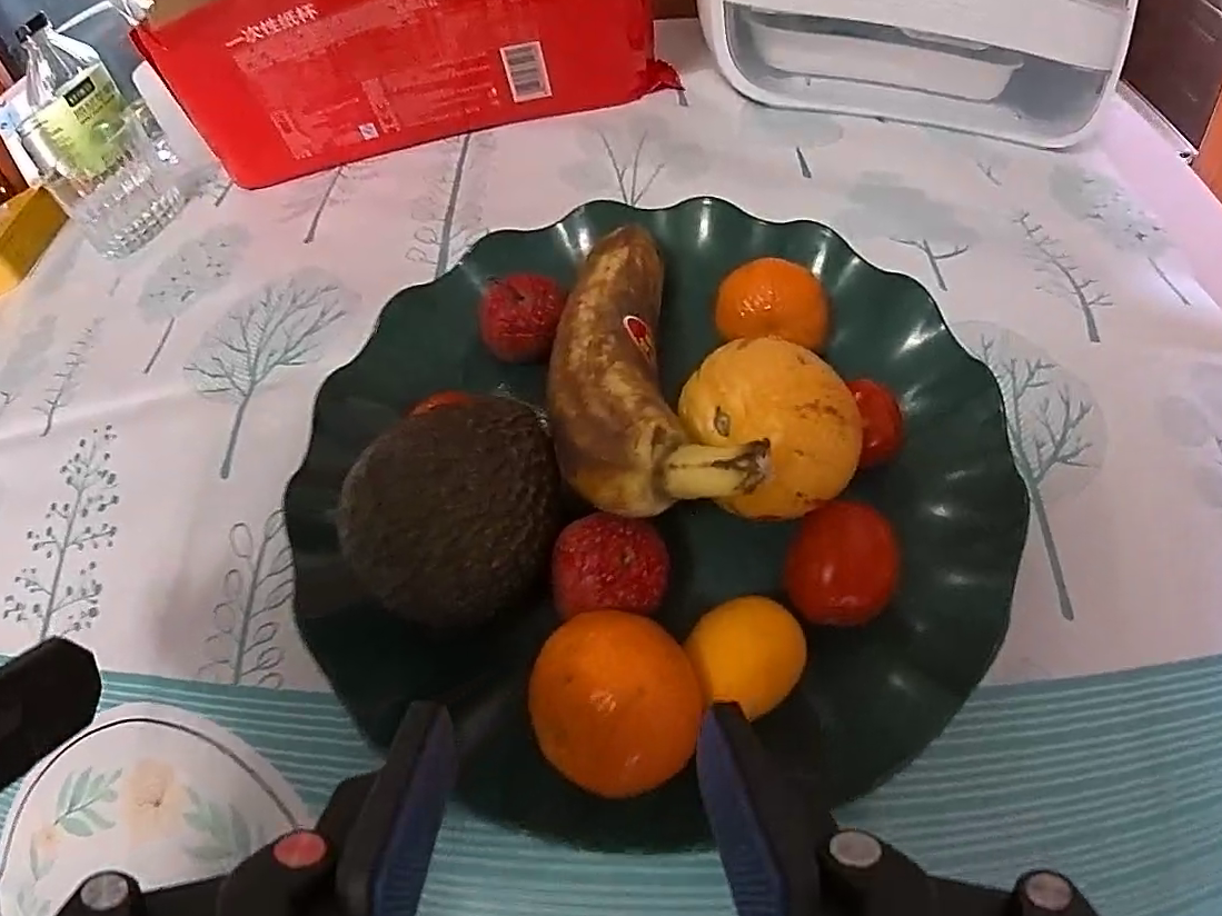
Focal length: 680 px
- Trimming one side off the image so that the fruit plate @ (877, 692) stays in, which side goes, the right or left?
- Left
- To tow the fruit plate @ (877, 692) toward the nearer side edge of the picture, do you pull it right?
- Yes
